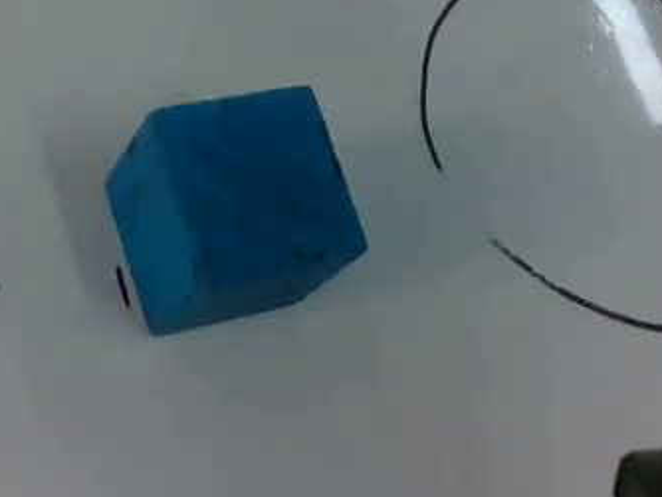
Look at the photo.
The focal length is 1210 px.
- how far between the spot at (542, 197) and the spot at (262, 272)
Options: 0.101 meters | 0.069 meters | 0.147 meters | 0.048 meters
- 0.147 meters
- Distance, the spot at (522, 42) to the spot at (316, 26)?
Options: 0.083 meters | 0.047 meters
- 0.083 meters
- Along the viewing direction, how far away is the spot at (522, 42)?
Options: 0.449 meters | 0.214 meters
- 0.449 meters
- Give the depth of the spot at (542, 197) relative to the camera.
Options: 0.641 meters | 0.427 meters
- 0.427 meters
